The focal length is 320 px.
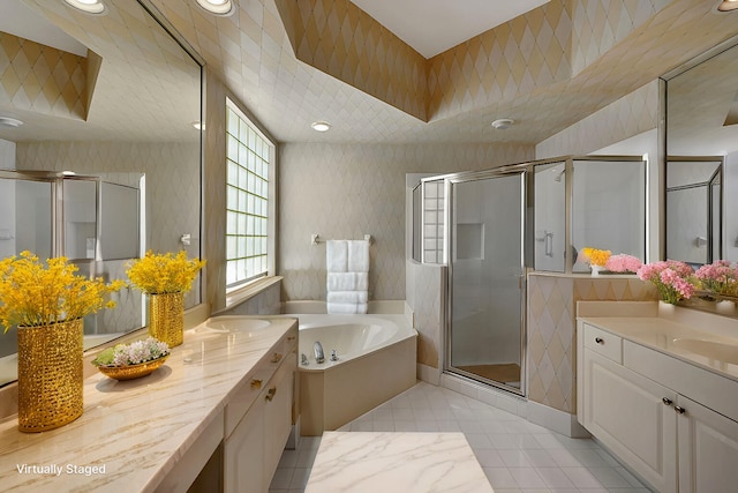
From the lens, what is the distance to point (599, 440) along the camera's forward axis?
186cm

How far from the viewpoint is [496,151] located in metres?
3.45

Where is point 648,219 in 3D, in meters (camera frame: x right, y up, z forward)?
(1.84, 0.17, 2.13)

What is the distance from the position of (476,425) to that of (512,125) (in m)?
2.43

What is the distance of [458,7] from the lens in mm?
2066

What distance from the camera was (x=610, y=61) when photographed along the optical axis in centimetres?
187

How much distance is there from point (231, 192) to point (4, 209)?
182 cm

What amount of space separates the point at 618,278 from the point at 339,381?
188 cm

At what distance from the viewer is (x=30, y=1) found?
903 mm

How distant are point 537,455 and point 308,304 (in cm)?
231

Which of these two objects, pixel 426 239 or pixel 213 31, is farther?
pixel 426 239

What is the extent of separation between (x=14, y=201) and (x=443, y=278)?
2.48 meters

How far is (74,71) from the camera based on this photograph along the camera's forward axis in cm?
103

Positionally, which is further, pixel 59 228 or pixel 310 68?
pixel 310 68

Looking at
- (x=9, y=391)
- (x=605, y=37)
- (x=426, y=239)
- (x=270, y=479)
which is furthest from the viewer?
(x=426, y=239)

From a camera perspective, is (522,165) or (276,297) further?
(276,297)

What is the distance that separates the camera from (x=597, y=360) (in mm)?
1842

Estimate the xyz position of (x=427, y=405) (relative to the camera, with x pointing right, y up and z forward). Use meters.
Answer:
(0.44, -1.19, 2.44)

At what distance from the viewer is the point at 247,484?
1.16 m

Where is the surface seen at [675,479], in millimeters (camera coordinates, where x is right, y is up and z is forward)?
(1269, -966, 1347)

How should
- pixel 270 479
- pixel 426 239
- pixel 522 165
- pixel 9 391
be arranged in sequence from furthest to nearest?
pixel 426 239
pixel 522 165
pixel 270 479
pixel 9 391

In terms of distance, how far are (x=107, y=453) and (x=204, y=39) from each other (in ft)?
5.87

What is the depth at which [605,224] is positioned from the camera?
7.28ft
